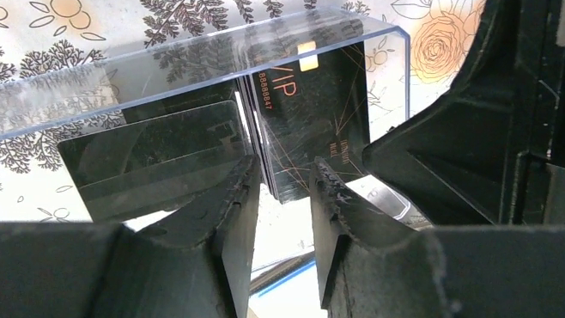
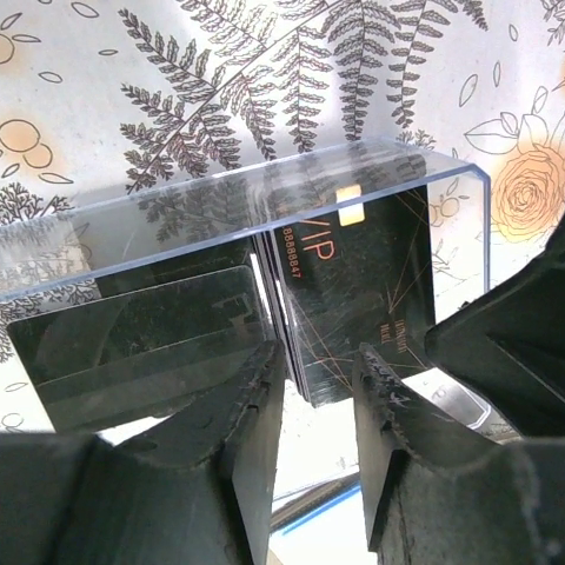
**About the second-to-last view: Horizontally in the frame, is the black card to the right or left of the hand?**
left

